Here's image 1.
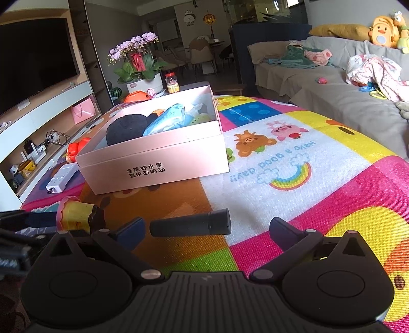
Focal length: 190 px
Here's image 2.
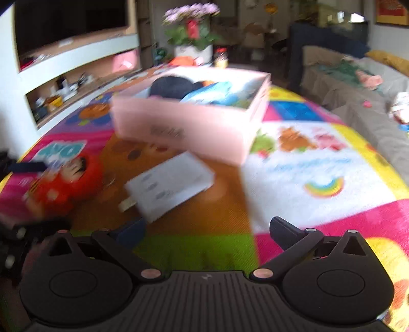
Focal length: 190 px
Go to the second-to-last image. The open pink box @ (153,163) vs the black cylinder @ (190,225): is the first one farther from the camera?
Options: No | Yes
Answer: Yes
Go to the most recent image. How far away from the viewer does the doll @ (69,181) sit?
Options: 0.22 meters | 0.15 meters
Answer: 0.15 meters
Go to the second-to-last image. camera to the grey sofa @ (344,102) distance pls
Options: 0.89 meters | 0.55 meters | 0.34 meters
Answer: 0.55 meters
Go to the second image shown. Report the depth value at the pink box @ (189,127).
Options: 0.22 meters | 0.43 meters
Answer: 0.22 meters
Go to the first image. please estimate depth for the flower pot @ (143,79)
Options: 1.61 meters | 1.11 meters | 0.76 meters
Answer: 1.11 meters
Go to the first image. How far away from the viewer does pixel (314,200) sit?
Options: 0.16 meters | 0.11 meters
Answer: 0.16 meters
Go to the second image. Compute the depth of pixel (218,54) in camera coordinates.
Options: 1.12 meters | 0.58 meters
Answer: 1.12 meters
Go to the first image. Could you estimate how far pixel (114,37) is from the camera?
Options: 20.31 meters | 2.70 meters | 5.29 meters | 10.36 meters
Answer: 2.70 meters
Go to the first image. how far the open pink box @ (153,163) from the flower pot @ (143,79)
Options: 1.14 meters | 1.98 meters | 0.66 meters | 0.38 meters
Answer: 1.14 meters
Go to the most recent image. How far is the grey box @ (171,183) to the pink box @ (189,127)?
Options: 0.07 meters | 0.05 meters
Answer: 0.07 meters
